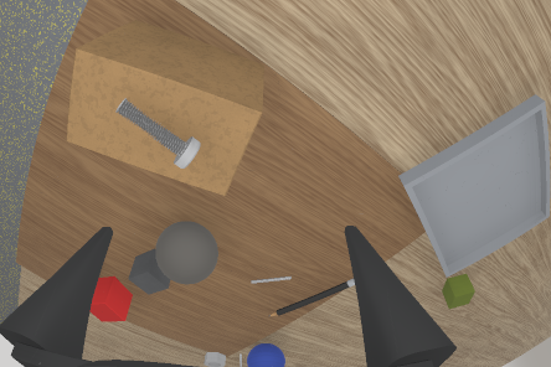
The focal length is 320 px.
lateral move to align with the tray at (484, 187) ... 0.23 metres to the right
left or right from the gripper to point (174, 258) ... left
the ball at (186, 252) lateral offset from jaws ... 0.05 metres to the left
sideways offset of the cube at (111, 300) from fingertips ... 0.17 metres to the left
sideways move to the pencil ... 0.07 metres to the right
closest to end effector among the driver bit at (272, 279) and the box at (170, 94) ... the box
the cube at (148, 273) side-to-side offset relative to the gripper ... 0.10 metres to the left
